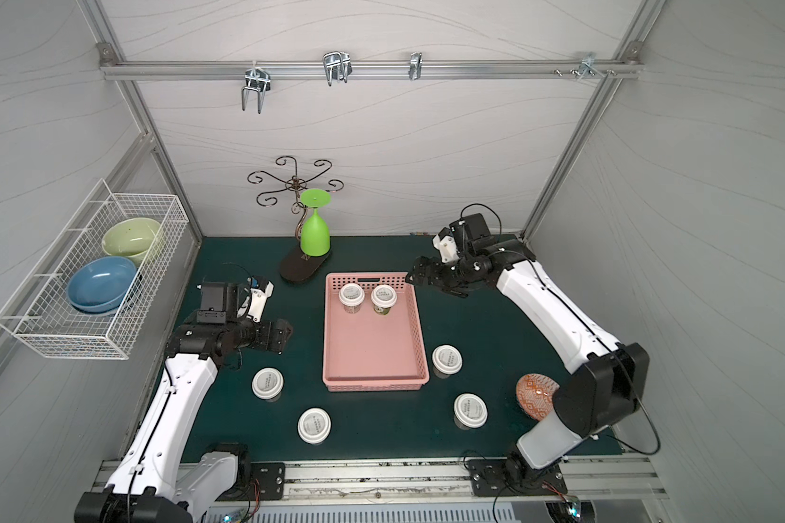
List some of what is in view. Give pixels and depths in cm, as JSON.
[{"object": "yogurt cup", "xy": [352, 294], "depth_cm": 99.2}, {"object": "yogurt cup", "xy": [384, 296], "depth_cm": 99.7}, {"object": "green upturned goblet", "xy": [313, 244], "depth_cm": 93.2}, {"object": "yogurt cup", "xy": [314, 426], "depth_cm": 76.5}]
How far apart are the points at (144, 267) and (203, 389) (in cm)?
28.8
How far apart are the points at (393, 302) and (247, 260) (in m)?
0.520
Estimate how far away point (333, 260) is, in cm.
118.1
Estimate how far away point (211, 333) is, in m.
0.535
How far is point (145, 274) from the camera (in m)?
0.657
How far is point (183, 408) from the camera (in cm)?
45.5
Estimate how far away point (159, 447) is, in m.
0.418
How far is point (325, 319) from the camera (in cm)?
92.5
